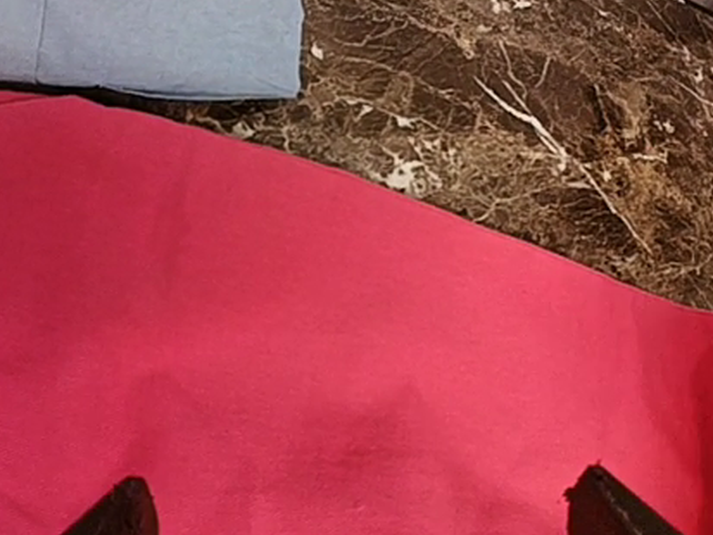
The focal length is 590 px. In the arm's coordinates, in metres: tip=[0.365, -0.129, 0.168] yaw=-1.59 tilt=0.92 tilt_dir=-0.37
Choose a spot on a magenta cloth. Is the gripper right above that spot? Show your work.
Magenta cloth: pixel (359, 389)
Spot straight below the gripper: (217, 472)
Gap right in the picture ≈ 0.062 m
Gap up in the picture ≈ 0.037 m
Picture right, in the arm's axes = (cos(yaw), sin(yaw)) = (cos(-1.59), sin(-1.59)) = (-0.019, -1.000)
Picture up, in the arm's axes = (-sin(yaw), cos(yaw)) = (1.000, -0.019)
Move = gap right × picture right + gap up × picture up = 0.062 × (-0.019, -1.000) + 0.037 × (1.000, -0.019) = (0.036, -0.063) m
Target = tip + move = (0.365, -0.129) + (0.036, -0.063) = (0.401, -0.192) m
Distance to move = √(0.036² + (-0.063)²) = 0.073 m
Lined up (within 0.02 m)? 0.073 ≥ 0.02, so no
